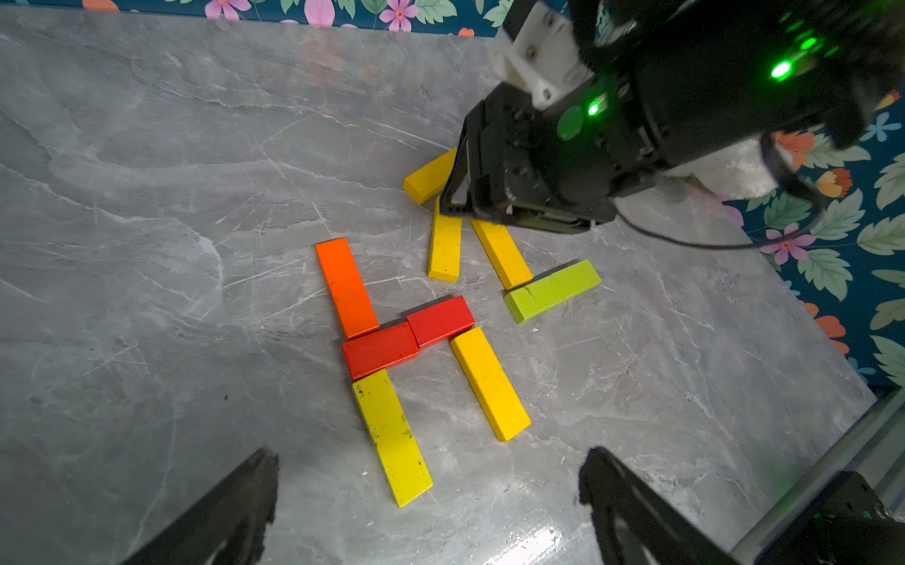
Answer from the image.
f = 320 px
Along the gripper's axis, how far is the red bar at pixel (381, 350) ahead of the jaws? 5.9 in.
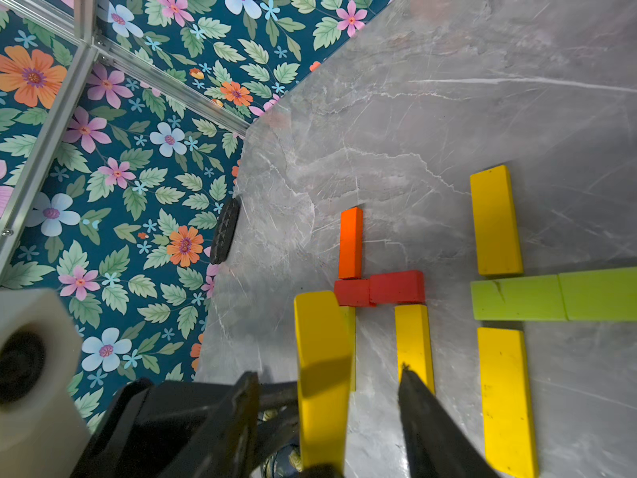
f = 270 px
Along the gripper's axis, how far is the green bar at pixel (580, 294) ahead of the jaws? 3.3 in.
